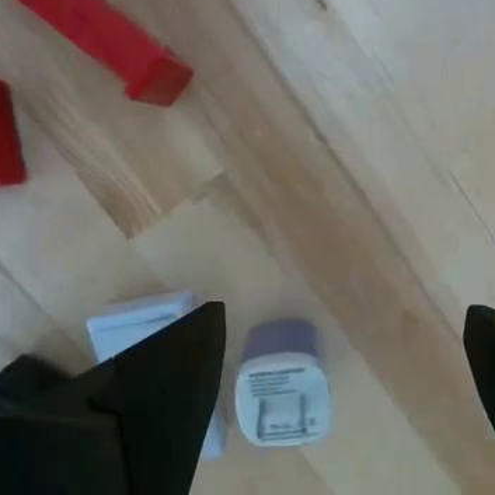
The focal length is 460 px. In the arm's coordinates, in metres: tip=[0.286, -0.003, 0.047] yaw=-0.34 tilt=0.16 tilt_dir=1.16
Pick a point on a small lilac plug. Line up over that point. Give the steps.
Small lilac plug: at (274, 383)
Going straight down, the gripper lands at: (332, 263)
Error right in the picture ~ -0.020 m
Error up in the picture ~ -0.030 m
Picture right, in the arm's axes = (cos(yaw), sin(yaw)) = (cos(-0.34), sin(-0.34)) = (0.943, -0.333)
Picture up, in the arm's axes = (-sin(yaw), cos(yaw)) = (0.333, 0.943)
Move = error right * picture right + error up * picture up = -0.020 * (0.943, -0.333) + (-0.030) * (0.333, 0.943) = (-0.029, -0.022) m
Goal = tip + move = (0.286, -0.003) + (-0.029, -0.022) = (0.257, -0.025) m
Length of the move = sqrt((-0.029)**2 + (-0.022)**2) = 0.036 m
Lined up already (within 0.02 m)? 0.036 >= 0.02, so no
